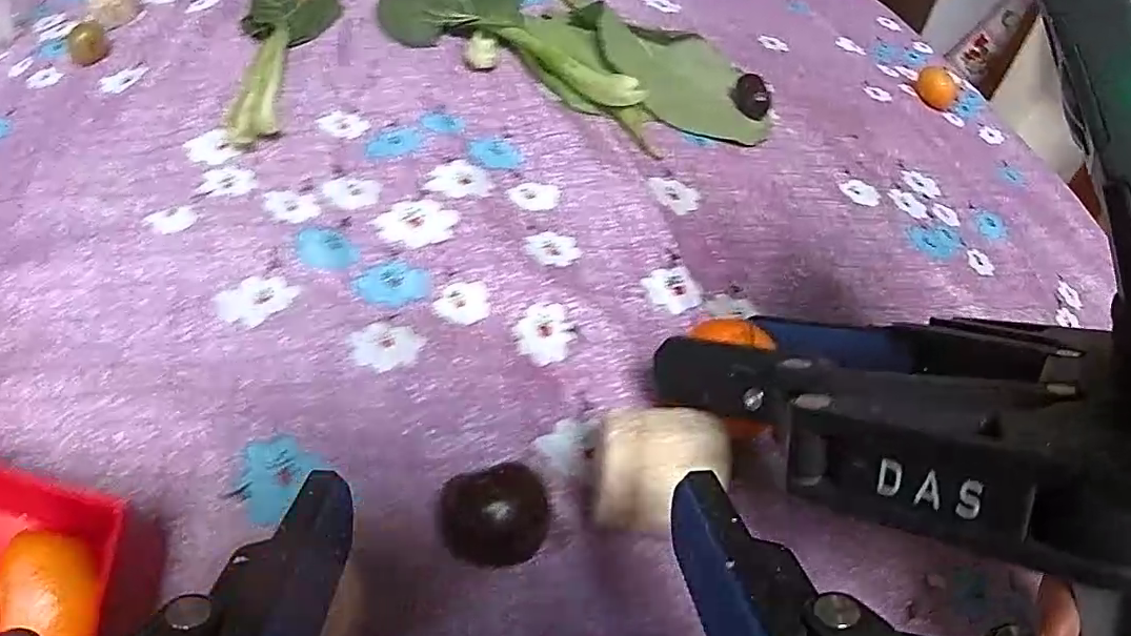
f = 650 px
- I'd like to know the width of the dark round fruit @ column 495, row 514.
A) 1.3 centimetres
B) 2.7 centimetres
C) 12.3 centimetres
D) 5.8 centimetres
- B)
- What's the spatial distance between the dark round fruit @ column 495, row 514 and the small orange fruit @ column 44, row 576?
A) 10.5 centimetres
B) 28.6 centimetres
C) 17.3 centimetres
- A)
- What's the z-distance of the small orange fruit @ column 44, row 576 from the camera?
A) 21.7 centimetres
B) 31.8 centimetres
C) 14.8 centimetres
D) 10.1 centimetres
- D)
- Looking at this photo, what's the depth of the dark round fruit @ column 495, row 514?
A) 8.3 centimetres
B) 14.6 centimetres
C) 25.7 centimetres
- B)
